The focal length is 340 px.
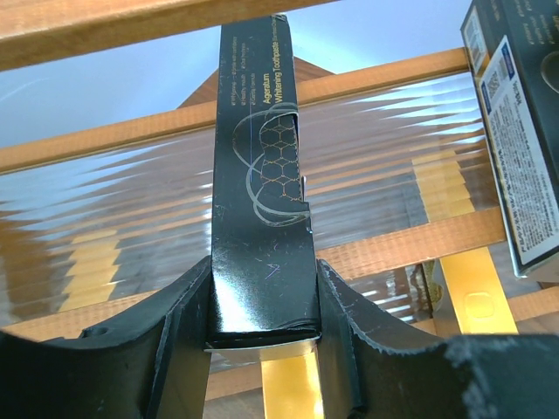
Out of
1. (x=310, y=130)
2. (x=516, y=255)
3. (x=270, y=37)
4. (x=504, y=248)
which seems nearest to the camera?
(x=516, y=255)

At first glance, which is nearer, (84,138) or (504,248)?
(84,138)

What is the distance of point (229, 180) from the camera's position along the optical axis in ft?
0.489

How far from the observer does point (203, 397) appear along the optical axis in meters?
0.116

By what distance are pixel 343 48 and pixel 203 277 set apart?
0.430 meters

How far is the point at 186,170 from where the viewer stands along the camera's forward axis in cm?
22.5

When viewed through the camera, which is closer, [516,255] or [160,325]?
[160,325]

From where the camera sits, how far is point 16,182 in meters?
0.228

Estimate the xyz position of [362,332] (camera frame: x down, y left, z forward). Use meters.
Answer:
(0.026, -0.017, 0.074)

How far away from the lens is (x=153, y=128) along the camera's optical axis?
0.232m

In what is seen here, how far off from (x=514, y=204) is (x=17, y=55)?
20.6cm

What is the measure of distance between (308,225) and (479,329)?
0.610 feet

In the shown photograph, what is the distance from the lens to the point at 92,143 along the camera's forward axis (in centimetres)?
23.0

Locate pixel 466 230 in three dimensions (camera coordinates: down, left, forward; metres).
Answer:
(0.010, -0.100, 0.186)

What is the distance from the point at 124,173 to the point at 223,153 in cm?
10.4

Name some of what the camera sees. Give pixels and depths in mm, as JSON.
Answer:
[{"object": "shelf", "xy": [105, 140], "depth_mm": 231}, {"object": "black toothpaste", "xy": [260, 175], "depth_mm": 150}]

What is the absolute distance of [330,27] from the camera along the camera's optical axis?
0.448 m

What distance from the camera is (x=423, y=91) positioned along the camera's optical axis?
23.6cm
